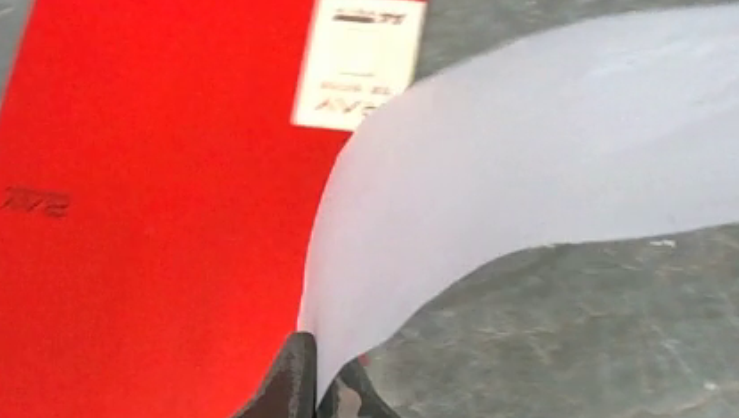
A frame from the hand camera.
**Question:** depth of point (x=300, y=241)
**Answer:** ~0.39 m.

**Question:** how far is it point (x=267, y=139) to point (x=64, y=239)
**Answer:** ~0.12 m.

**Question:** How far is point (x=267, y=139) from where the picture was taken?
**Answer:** ~0.41 m.

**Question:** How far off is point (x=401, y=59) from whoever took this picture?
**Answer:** ~0.42 m.

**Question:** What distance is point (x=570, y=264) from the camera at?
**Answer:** ~0.40 m.

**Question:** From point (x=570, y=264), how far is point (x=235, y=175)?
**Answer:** ~0.18 m.

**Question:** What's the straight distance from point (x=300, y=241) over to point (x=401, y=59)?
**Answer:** ~0.11 m.

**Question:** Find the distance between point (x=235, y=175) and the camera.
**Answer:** ~0.41 m.

